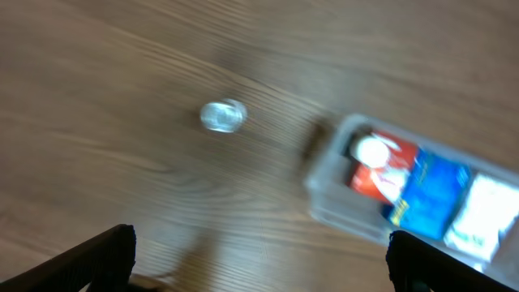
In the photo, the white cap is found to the right of the gripper.
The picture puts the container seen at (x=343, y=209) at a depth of 409 millimeters.
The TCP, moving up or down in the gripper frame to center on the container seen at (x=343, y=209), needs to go 195 millimeters down.
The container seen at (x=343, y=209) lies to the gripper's right.
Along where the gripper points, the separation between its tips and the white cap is 175 millimeters.
